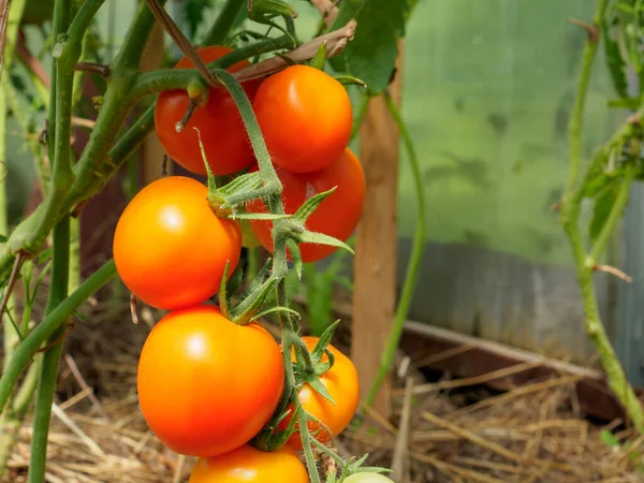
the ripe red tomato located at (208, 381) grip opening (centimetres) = 6.9
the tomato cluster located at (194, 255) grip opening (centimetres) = 10.5
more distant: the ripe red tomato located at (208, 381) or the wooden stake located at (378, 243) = wooden stake
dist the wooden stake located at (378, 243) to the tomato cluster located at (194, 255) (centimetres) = 51.1
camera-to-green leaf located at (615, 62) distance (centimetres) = 90.6
